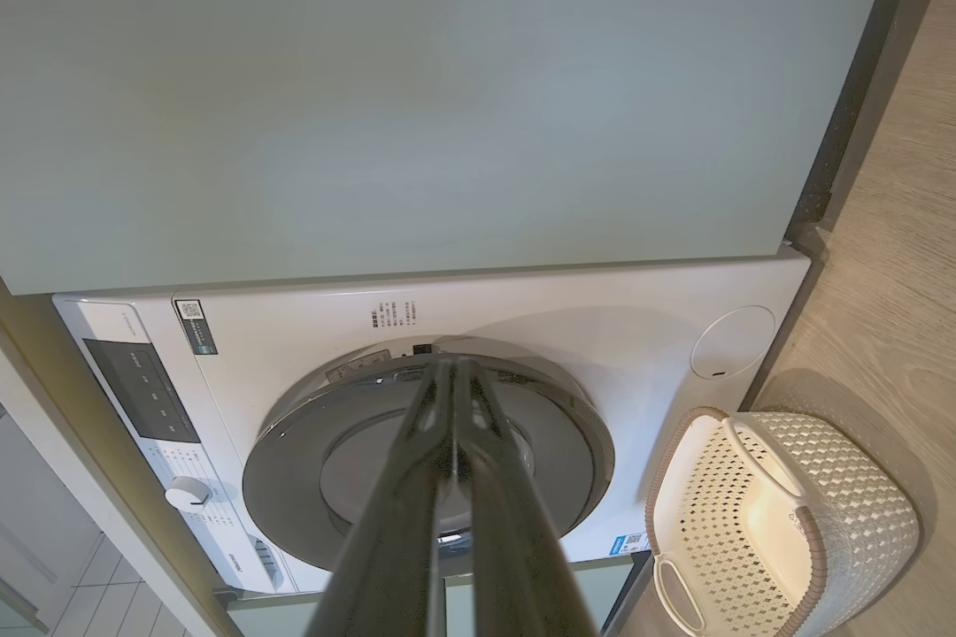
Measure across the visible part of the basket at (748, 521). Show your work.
True size ≈ 31.0 cm
Endpoints: (645, 521), (918, 521)
Size in pixels = 918 − 645 = 273 px
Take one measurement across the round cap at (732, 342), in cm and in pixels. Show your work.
True size ≈ 11.3 cm
Endpoints: (690, 367), (774, 318)
Size in pixels = √((774 − 690)² + (367 − 318)²) = 97 px
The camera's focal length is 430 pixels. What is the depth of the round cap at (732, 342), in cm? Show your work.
Distance = focal length × true size ÷ size in pixels = 430 × 11.3 ÷ 97 = 50.1 cm
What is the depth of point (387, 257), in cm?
39.8
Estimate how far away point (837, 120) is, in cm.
39.1
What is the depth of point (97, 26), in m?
0.280
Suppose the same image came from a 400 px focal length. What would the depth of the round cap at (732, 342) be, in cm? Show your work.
Distance = focal length × true size ÷ size in pixels = 400 × 11.3 ÷ 97 = 46.6 cm
